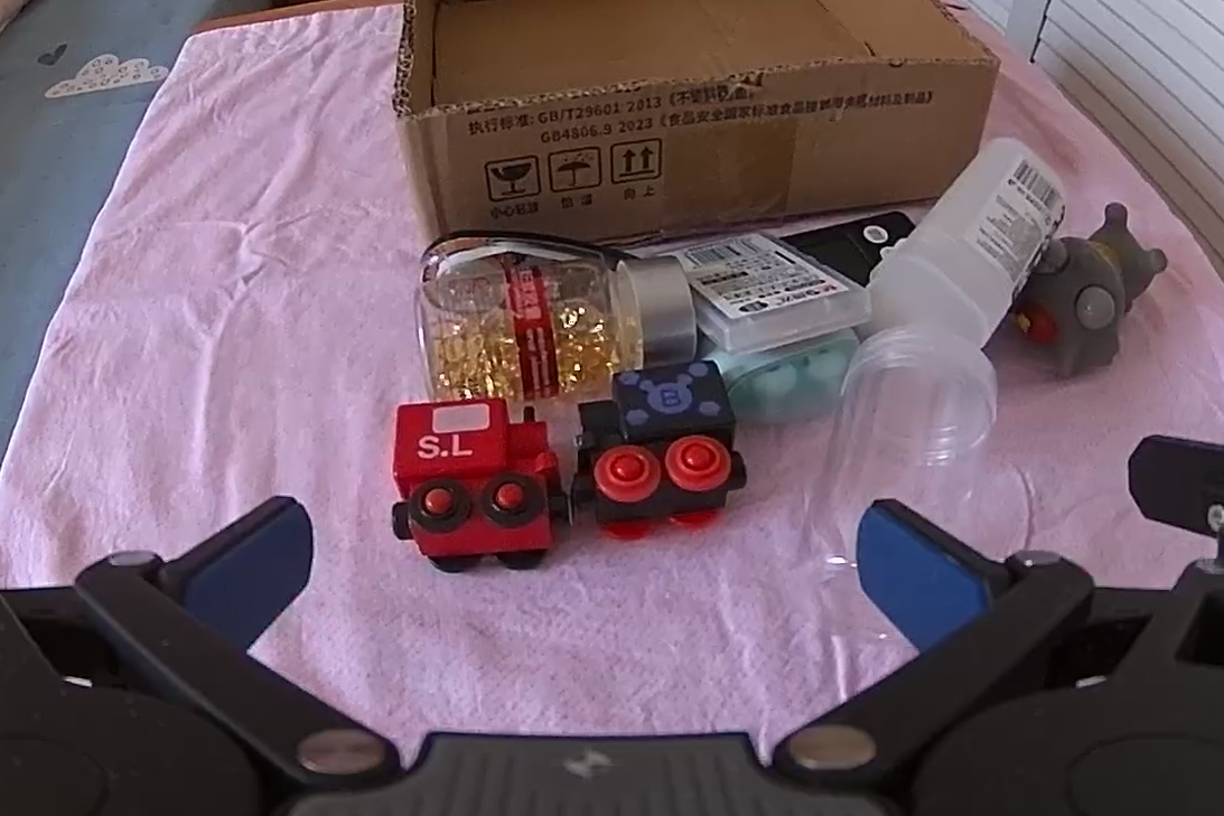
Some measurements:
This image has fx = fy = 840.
Prompt: Would the pink cloth at pixel (232, 356) have to shift to the right or to the left to be centred horizontally in the shot?
a. right
b. left
Response: a

Prompt: With the cardboard box at pixel (729, 103) as the reference, is the pink cloth at pixel (232, 356) to its left or right in the image?
a. left
b. right
Response: a

Prompt: Which way in the image, up or down, should the robot move the cardboard box at pixel (729, 103) to put it at the red toy engine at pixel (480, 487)?
a. down
b. up
Response: a

Prompt: To move the red toy engine at pixel (480, 487) onto the spot where the pink cloth at pixel (232, 356) is, which way and how far in camera left/right, up/down and forward/back?
a. right 0.110 metres / down 0.034 metres / forward 0.071 metres
b. right 0.110 metres / up 0.034 metres / forward 0.071 metres
c. left 0.110 metres / down 0.034 metres / forward 0.071 metres
d. left 0.110 metres / up 0.034 metres / forward 0.071 metres
Response: d

Prompt: Is the measured width of the red toy engine above 0.082 metres?
a. Yes
b. No
Response: b

